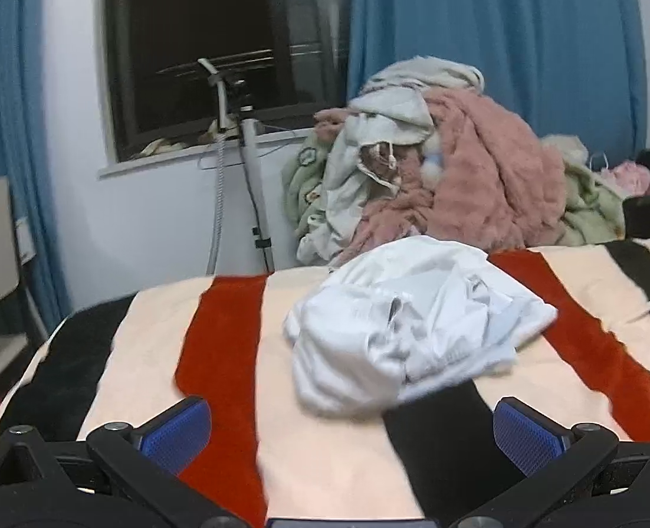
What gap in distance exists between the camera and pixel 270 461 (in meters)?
0.31

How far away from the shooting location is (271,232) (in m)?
1.58

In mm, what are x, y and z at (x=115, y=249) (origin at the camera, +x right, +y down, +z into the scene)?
(-880, -74, 1695)

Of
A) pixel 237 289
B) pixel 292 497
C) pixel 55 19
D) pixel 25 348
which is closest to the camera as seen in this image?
pixel 292 497

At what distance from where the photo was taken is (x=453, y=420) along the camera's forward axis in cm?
32.4

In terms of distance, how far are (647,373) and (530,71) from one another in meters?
1.59

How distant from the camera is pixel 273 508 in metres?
0.27

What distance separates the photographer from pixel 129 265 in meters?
1.71

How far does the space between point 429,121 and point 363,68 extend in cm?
52.0

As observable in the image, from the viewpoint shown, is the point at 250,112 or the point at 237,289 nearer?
the point at 237,289

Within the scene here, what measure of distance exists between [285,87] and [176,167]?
21.74 inches

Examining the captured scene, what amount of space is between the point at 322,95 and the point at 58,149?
114.0cm

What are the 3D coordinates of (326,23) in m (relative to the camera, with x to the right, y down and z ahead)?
(-0.008, -1.009, 1.646)

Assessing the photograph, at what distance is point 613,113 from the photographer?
5.330 ft

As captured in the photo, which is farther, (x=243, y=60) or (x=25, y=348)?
(x=243, y=60)

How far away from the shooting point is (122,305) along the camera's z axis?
59.2cm

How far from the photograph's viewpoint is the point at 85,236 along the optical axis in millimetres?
1669

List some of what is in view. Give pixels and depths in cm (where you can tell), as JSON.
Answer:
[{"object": "dark window", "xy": [220, 14]}, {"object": "blue curtains", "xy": [491, 2], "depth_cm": 146.7}, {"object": "white garment", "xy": [412, 324], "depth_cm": 38.4}, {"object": "striped blanket", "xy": [615, 356], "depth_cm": 37.9}]
